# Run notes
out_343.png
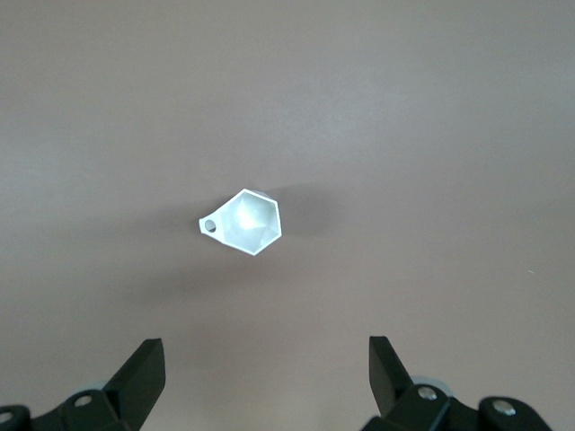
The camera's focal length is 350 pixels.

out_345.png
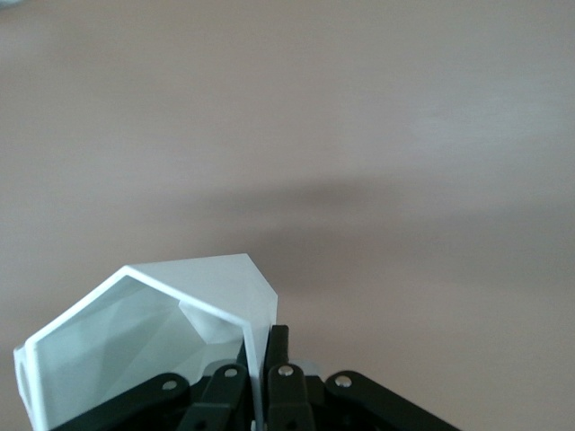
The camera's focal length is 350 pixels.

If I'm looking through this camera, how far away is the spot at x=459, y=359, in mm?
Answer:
355
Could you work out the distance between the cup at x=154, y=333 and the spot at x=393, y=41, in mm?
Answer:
318
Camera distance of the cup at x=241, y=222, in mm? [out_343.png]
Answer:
525
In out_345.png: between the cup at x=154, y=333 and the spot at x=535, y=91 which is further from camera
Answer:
spot at x=535, y=91
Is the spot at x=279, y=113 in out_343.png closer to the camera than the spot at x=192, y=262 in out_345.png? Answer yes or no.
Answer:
no
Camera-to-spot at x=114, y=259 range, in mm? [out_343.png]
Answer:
545
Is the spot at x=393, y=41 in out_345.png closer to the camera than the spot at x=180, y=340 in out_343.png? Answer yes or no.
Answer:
yes
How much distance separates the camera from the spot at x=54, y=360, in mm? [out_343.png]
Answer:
573
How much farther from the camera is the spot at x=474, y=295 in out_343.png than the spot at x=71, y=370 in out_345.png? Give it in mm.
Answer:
418
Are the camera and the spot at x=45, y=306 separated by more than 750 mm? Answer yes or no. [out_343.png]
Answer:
no
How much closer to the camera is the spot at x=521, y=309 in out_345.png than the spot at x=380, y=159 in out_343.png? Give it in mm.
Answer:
195
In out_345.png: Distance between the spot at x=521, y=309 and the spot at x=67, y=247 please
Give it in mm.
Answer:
565
